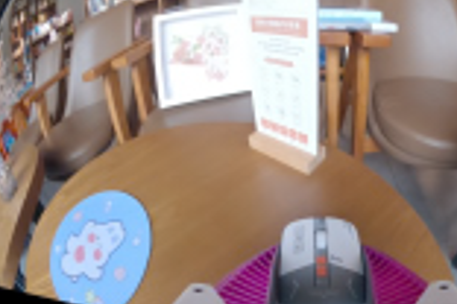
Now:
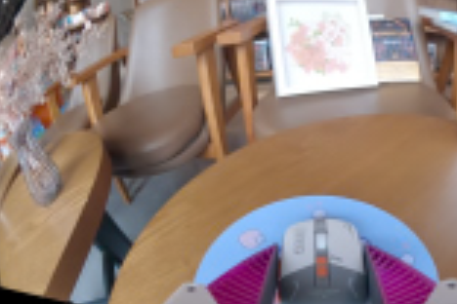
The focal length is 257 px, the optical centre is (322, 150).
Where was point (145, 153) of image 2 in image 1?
[70, 161]
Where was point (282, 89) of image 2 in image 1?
[163, 101]
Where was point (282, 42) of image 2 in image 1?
[164, 59]
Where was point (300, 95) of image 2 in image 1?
[180, 105]
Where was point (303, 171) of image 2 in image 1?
[116, 174]
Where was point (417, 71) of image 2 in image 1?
hidden
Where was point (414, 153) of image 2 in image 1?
[194, 159]
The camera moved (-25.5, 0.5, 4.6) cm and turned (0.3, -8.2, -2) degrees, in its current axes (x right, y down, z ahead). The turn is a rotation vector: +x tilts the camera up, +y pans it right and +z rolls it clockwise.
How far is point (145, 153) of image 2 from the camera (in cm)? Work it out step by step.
In image 1: (70, 161)
Lens distortion: too large to triangulate
Depth by eye ≈ 52.9 cm
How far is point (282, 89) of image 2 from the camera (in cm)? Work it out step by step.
In image 1: (163, 101)
Lens distortion: too large to triangulate
Depth by eye ≈ 64.4 cm
